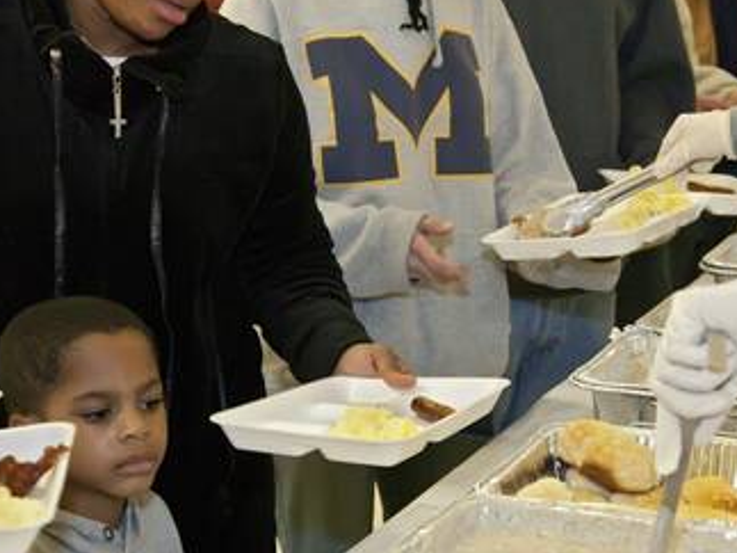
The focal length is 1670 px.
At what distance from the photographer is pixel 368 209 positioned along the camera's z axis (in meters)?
2.12

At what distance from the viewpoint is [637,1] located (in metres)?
2.88

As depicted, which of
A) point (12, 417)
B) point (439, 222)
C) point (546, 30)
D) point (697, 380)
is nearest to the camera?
point (697, 380)

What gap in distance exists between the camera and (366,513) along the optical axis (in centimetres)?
229

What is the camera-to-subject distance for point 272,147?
1.80 m

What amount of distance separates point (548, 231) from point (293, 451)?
0.81 m

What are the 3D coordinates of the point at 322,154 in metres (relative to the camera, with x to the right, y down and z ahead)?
(-0.06, -0.16, 2.20)

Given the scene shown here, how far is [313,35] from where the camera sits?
86.5 inches

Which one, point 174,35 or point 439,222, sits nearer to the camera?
point 174,35

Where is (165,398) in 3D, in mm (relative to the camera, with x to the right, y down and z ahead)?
(-215, 129, 1771)

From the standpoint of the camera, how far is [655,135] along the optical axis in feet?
9.48

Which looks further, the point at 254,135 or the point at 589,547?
the point at 254,135

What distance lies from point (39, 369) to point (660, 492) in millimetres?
574

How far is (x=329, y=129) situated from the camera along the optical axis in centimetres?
219

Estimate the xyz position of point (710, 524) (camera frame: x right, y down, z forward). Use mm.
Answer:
(261, 189, 1265)

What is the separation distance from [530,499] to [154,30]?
24.4 inches

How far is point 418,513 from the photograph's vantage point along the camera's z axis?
5.67ft

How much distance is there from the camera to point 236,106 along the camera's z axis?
5.75ft

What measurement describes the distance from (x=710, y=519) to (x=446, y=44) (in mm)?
1119

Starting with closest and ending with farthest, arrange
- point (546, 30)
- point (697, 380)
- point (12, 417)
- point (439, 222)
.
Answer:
point (697, 380) → point (12, 417) → point (439, 222) → point (546, 30)

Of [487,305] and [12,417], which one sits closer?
[12,417]

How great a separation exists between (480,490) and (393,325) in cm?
87

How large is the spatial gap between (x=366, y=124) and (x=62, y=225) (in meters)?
0.63
